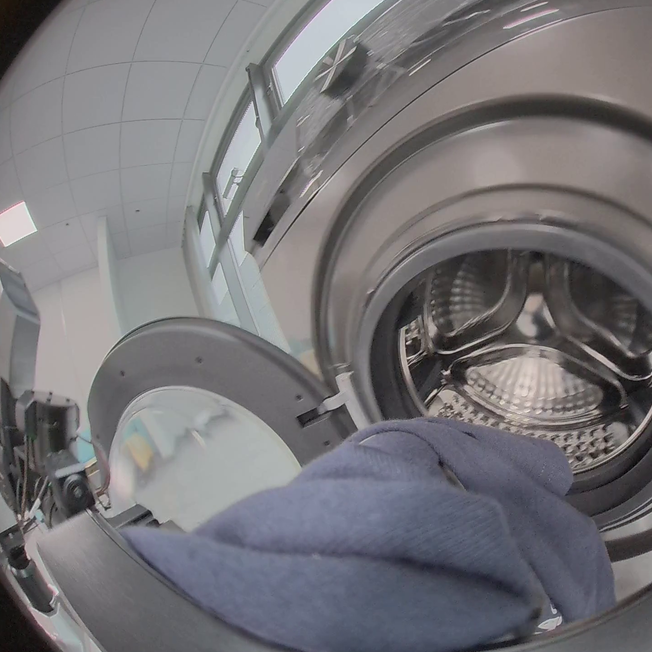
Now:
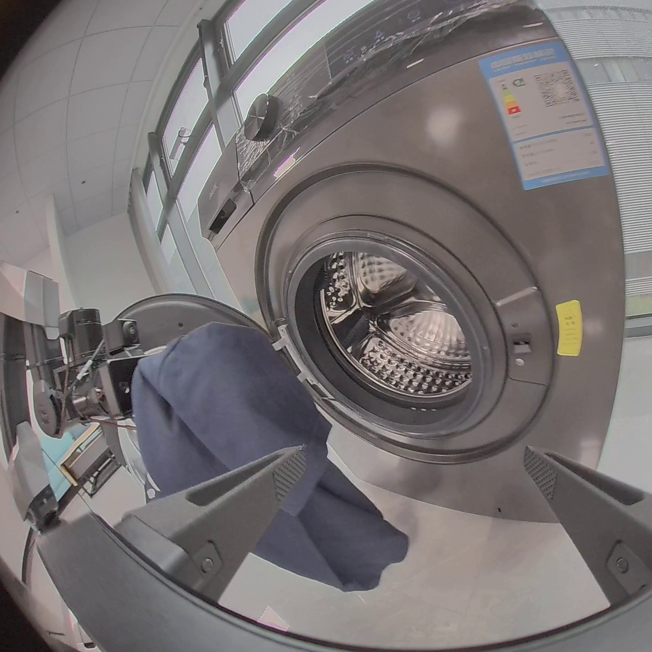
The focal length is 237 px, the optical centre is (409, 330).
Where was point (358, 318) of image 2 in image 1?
[432, 366]
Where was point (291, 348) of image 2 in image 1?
[354, 406]
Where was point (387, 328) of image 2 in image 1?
[464, 380]
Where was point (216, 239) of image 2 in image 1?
[260, 253]
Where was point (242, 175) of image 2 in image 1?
[305, 150]
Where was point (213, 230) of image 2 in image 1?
[258, 241]
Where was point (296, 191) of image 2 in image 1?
[397, 156]
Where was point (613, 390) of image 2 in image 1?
out of view
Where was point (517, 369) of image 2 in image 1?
out of view
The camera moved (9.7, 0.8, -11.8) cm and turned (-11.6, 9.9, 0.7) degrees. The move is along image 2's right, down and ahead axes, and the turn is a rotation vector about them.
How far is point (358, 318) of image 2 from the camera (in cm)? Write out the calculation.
Same point in image 1: (432, 366)
Lens distortion: small
Without the rotation = (432, 366) rotated by (11.6, -9.9, -0.7) degrees = (391, 318)
Parallax in x = 391 - 358 = 33 px
Pixels from centre = 391 - 409 = -18 px
Depth = (focal length * move right - pixels from centre * move ahead) / parallax = (237 * 9.7 - (-18) * (-11.8)) / 33 = (2298.9 - 212.4) / 33 = 2086.5 / 33 = 63.2 cm
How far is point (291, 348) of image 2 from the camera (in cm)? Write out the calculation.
Same point in image 1: (354, 406)
Lens distortion: too large to triangulate
Depth by eye ≈ 41.2 cm
